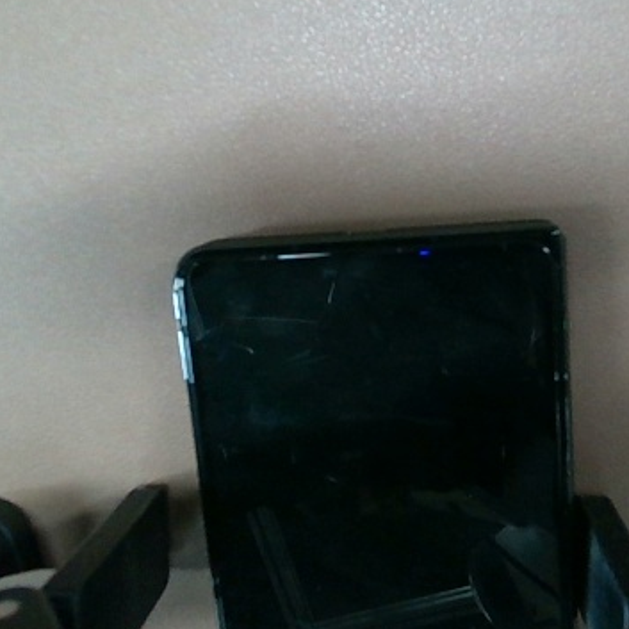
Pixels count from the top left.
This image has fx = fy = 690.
Need the left-right offset of the small black phone @ x=376, y=375 wrt the fingertips.
Right by 0.4 centimeters.
